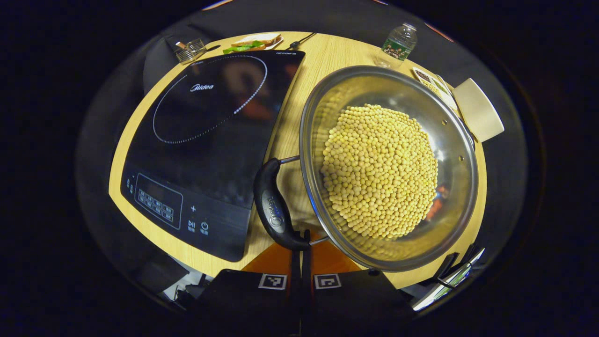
How far away from the viewer does the point at x=346, y=276 sit, in inches? Digits only. Answer: 2.3
Depth order question: does the point at x=294, y=63 come after the point at x=338, y=61 going away from the camera? (Y/N) Answer: N
Q: distance between the point at x=240, y=256 and the point at x=346, y=276, in inches? Digits only. Answer: 3.9
Which is closer: the point at x=240, y=256, the point at x=297, y=62? Answer: point at x=240, y=256
What depth does the camera see the point at x=239, y=130 at, in inches? Digits only. Answer: 5.5
